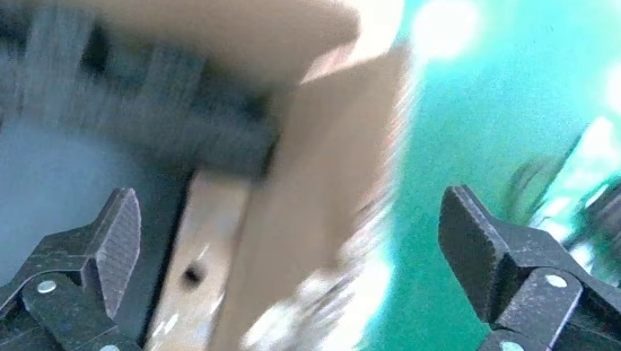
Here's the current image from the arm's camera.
Does point x=465, y=67 appear closer to the camera than point x=580, y=322 in this picture? Return a boolean. False
Estimate the distance from the camera to point x=510, y=41. About 0.449 m
please estimate depth for point x=609, y=91 About 0.488 m
In this picture, how far from the camera is point x=582, y=55? About 0.474 m
Camera-to-point x=541, y=204 range? About 0.478 m
In this picture, how far from the camera is point x=573, y=129? About 0.480 m
